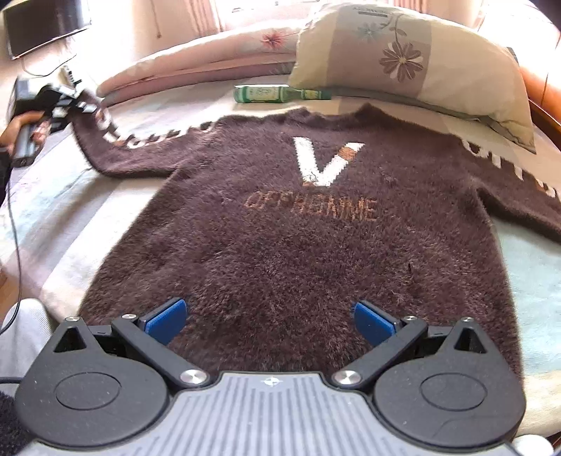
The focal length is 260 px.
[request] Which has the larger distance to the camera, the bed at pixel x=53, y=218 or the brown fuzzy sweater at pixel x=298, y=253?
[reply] the bed
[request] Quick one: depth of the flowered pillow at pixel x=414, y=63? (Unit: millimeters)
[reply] approx. 421 mm
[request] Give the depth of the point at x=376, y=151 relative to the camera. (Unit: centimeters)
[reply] approx. 33.8 cm
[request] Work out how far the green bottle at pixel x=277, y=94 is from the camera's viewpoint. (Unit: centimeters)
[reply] approx. 55.9 cm
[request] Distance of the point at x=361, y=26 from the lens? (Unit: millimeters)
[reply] approx. 442 mm
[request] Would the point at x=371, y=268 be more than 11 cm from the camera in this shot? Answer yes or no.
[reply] yes
